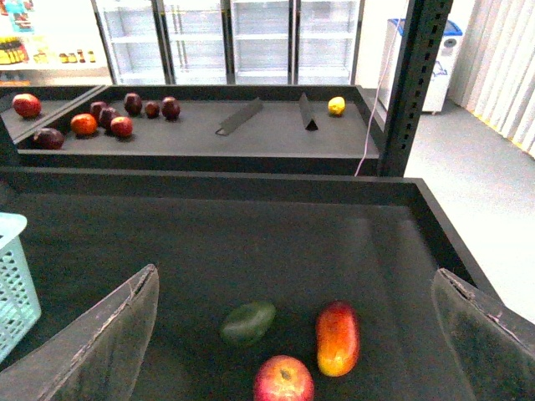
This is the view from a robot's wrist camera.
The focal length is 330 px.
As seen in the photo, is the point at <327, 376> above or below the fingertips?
below
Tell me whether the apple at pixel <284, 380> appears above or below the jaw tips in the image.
below
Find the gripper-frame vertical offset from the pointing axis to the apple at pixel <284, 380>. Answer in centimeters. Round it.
down by 33
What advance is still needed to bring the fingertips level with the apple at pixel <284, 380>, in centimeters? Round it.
17
